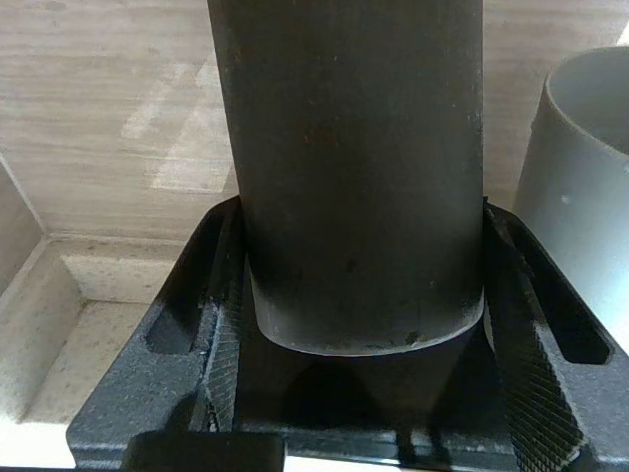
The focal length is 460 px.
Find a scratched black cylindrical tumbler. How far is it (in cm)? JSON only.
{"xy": [348, 49], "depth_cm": 9.2}
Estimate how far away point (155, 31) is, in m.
0.184
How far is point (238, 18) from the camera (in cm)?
9.8
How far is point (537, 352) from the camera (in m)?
0.095
